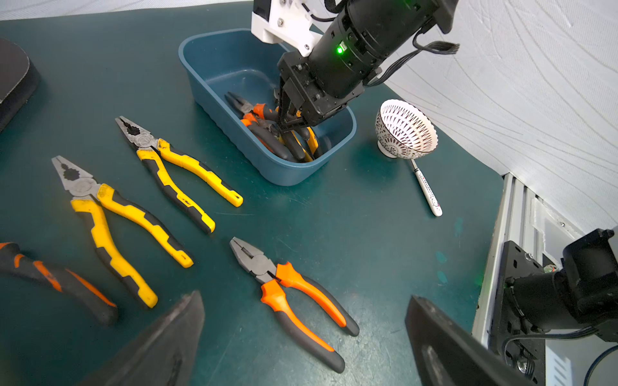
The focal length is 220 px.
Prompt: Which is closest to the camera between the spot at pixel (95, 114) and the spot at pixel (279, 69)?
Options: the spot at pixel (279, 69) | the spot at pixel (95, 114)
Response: the spot at pixel (279, 69)

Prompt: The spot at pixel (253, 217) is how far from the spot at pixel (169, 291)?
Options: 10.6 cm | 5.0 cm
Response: 10.6 cm

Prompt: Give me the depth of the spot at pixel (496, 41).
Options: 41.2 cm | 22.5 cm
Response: 41.2 cm

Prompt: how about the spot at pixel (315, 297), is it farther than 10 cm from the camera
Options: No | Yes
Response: Yes

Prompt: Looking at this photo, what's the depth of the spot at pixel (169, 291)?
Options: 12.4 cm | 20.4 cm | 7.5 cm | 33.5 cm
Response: 20.4 cm

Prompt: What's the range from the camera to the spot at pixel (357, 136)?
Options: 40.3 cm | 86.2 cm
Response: 40.3 cm

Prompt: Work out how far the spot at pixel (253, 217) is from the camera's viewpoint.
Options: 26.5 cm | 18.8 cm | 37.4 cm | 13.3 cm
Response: 26.5 cm

